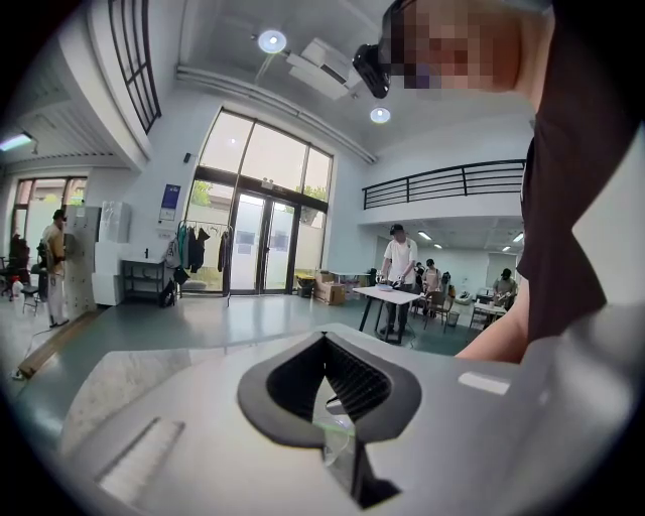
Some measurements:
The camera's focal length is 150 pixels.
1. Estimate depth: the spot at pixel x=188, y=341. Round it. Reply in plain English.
128 centimetres or so.
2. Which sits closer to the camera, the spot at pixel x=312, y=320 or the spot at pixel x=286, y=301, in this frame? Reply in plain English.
The spot at pixel x=312, y=320, I think.
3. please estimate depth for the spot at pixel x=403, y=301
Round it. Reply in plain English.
Around 145 centimetres.
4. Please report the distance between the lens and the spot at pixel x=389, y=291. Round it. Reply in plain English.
I'd estimate 192 centimetres.
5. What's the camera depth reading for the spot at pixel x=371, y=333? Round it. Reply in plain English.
224 centimetres from the camera.
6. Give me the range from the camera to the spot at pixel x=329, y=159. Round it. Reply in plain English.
433 centimetres from the camera.
